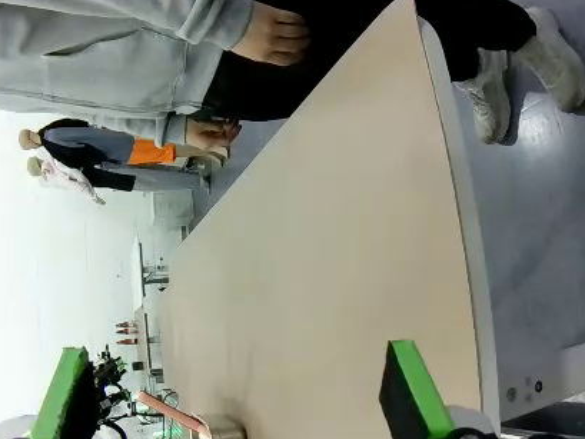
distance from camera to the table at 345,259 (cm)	45.2
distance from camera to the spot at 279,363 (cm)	60.6
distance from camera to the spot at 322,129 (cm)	48.9
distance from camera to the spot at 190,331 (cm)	112.5
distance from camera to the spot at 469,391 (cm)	29.1
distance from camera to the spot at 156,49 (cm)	69.9
